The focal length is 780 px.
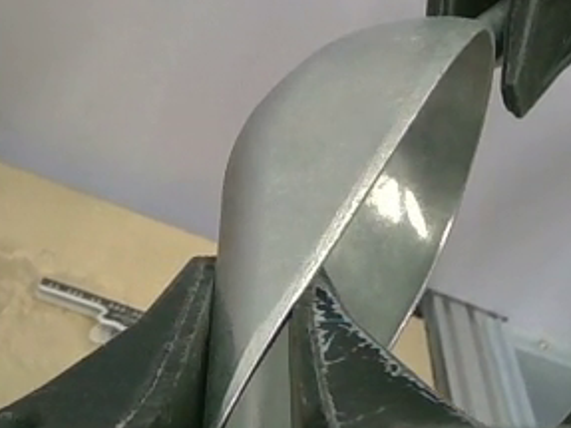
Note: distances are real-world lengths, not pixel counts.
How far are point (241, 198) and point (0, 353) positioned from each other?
48.3cm

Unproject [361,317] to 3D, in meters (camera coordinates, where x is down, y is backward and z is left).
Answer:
(0.025, -0.194, -0.019)

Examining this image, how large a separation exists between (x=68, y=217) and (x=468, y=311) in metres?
0.431

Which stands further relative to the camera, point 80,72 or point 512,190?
point 512,190

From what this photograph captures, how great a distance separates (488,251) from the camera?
811 millimetres

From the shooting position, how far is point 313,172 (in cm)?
13.5

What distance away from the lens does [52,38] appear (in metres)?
0.684

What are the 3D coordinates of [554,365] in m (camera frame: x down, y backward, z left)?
(0.160, -0.839, -0.287)

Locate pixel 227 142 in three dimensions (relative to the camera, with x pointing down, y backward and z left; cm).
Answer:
(-6.9, -74.1, 5.5)

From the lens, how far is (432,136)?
205mm

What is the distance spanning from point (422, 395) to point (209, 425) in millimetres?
35

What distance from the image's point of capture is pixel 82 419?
0.248 ft

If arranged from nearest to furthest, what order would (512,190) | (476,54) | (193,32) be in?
1. (476,54)
2. (193,32)
3. (512,190)

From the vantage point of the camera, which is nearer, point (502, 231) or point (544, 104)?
point (544, 104)

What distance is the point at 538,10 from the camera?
219mm

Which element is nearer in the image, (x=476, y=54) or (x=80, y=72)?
(x=476, y=54)

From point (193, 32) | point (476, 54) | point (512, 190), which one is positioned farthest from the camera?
point (512, 190)

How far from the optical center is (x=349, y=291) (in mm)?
192

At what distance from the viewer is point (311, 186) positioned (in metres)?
0.133

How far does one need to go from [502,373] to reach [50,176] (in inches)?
19.31

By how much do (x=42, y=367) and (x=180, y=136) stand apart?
10.12 inches

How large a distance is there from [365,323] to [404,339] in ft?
1.962

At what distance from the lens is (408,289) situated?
20.3 centimetres
